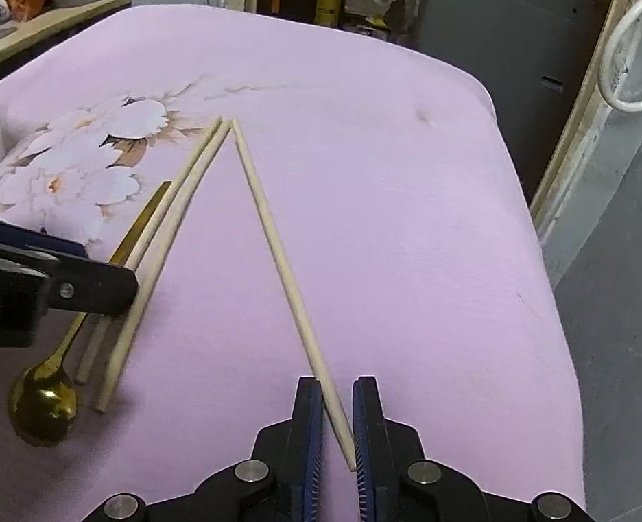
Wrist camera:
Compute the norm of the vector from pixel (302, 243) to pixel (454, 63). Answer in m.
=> The actual distance between pixel (302, 243) and pixel (454, 63) is close to 1.033 m.
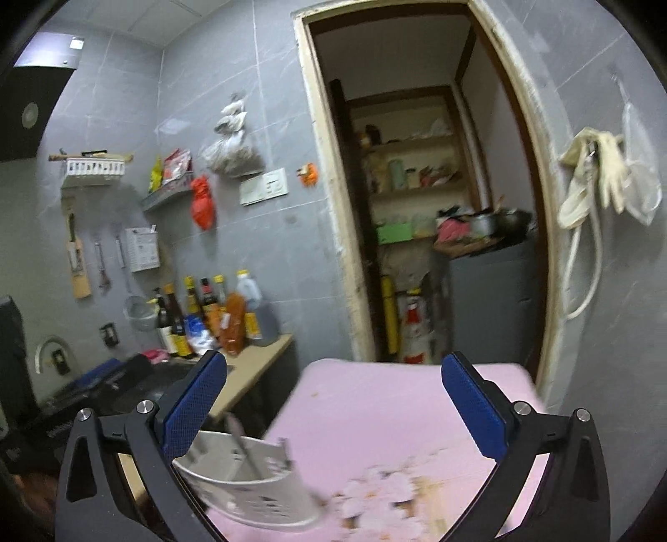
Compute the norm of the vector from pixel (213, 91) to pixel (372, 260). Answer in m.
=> The actual distance between pixel (213, 91) and pixel (372, 260) is close to 1.297 m.
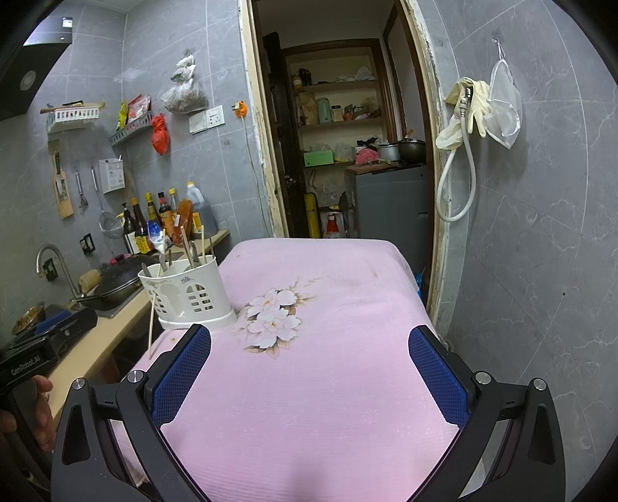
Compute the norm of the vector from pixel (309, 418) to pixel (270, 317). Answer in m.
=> The actual distance between pixel (309, 418) and pixel (270, 317) is close to 0.218 m.
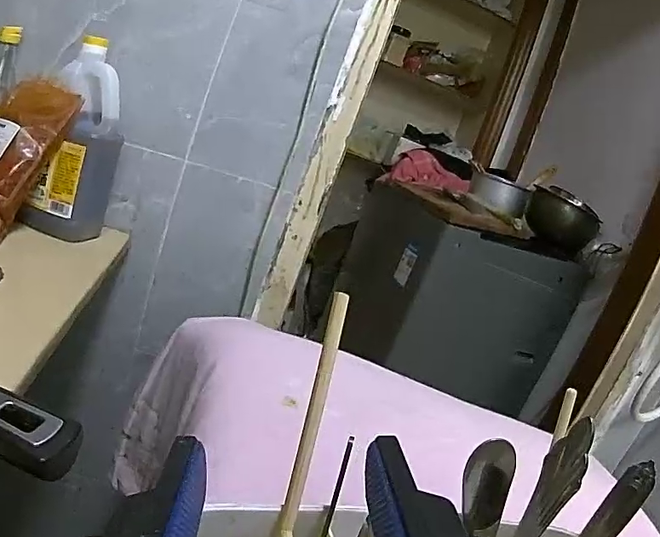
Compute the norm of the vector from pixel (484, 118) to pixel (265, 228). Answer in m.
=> The actual distance between pixel (484, 118) and pixel (265, 228) is close to 1.562 m.
